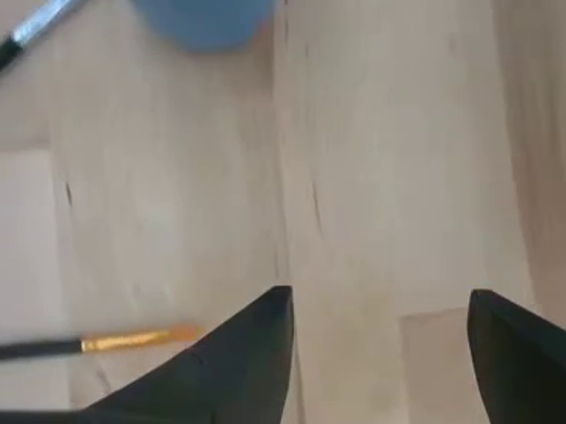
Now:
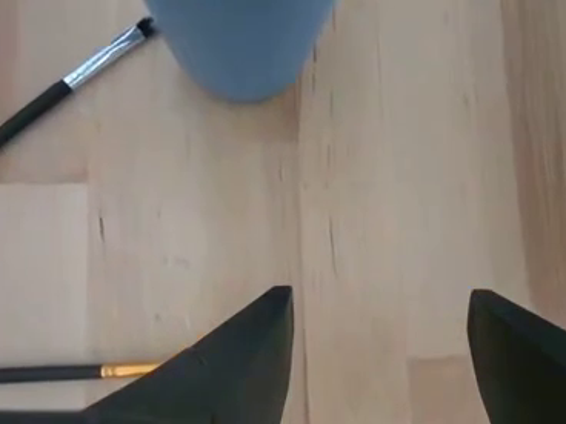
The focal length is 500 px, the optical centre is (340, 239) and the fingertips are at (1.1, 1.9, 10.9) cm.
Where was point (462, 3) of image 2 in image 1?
out of view
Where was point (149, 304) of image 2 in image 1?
[126, 275]
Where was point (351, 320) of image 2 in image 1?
[339, 282]
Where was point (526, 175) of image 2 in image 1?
[518, 118]
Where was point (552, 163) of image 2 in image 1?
[545, 102]
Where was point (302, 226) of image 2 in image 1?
[282, 185]
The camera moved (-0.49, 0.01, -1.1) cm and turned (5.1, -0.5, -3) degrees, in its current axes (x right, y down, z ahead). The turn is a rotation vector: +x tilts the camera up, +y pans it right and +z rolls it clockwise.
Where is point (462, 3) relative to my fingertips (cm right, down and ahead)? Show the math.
Match in image 1: out of view, so can't triangulate
Depth ≈ 26.3 cm
Right of the camera = (x - centre x) * depth / focal length = (462 - 340) * 26.3 / 500 = 6.4 cm
Down from the camera = (y - centre y) * depth / focal length = (3 - 239) * 26.3 / 500 = -12.4 cm
From the fingertips = (right, down, depth) - fingertips = (6.4, -12.4, 26.3) - (1.1, 1.9, 10.9) = (5.3, -14.3, 15.4) cm
Between the fingers? no
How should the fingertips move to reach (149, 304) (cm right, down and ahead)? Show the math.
Match in image 1: (126, 275)
Lens distortion: small
With the camera's turn undone = (126, 275) rotated by (-5.1, 0.5, 3) degrees = (126, 309)
Shift in x = 126 - 149 = -23 px
Pixels from centre = 126 - 340 = -214 px
Depth = (focal length * move right - pixels from centre * move ahead) / shift = (500 * (-0.49) - (-214) * (-1.1)) / (-23) = (-245 - 235.4) / (-23) = -480.4 / (-23) = 20.9 cm
Right of the camera = (x - centre x) * depth / focal length = (149 - 340) * 20.9 / 500 = -8.0 cm
Down from the camera = (y - centre y) * depth / focal length = (304 - 239) * 20.9 / 500 = 2.7 cm
From the fingertips = (right, down, depth) - fingertips = (-8.0, 2.7, 20.9) - (1.1, 1.9, 10.9) = (-9.1, 0.8, 10.0) cm
Between the fingers? no
